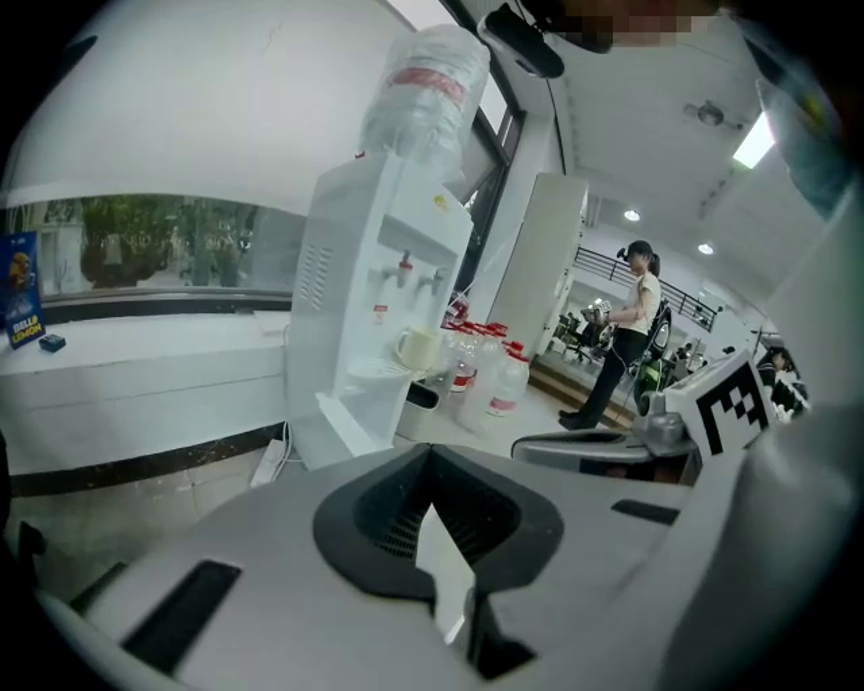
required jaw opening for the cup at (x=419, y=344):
9.6 cm.
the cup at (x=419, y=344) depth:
45.7 cm.
